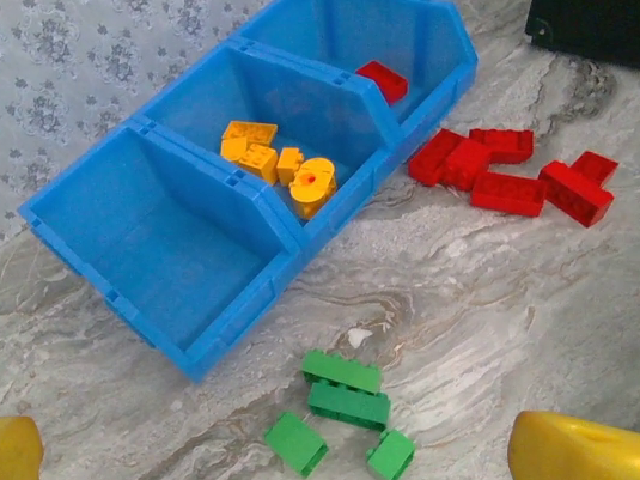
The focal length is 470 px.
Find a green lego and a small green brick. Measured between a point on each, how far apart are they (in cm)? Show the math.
Green lego: pixel (300, 448), depth ≈ 36.1 cm
Small green brick: pixel (391, 457), depth ≈ 32.9 cm
Difference across the image ≈ 6.2 cm
Depth difference = 36.1 - 32.9 = 3.2 cm
Straight-line distance = √(difference across the image² + depth difference²) = √(6.2² + 3.2²) = 7.0 cm
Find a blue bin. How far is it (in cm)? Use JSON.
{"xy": [189, 244], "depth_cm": 53.4}
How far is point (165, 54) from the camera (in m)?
0.634
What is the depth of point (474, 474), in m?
0.352
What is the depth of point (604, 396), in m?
0.360
